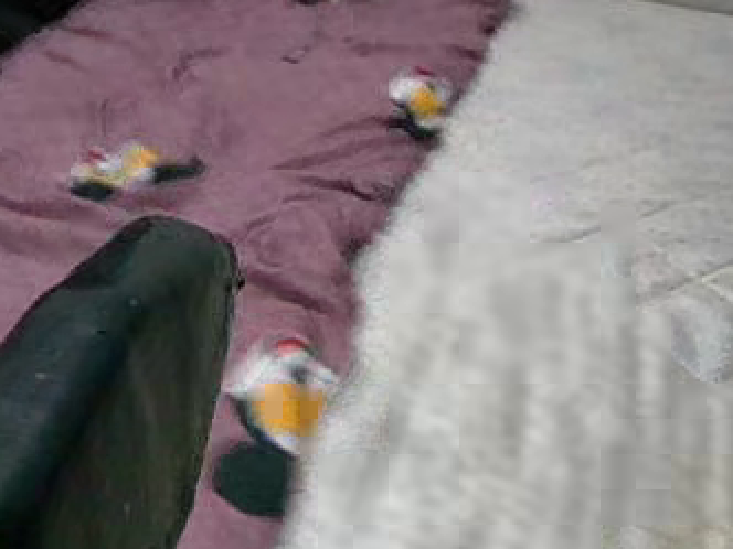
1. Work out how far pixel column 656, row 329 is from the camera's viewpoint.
Looks like 662 mm.
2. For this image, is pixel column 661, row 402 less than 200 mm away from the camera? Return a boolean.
false
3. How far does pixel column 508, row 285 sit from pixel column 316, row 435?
About 211 mm, straight-line.
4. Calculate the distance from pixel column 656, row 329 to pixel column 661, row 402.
Somewhere around 79 mm.
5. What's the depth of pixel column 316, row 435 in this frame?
Estimated at 569 mm.
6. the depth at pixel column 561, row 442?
Somewhere near 571 mm.
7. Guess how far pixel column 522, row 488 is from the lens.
Roughly 540 mm from the viewpoint.
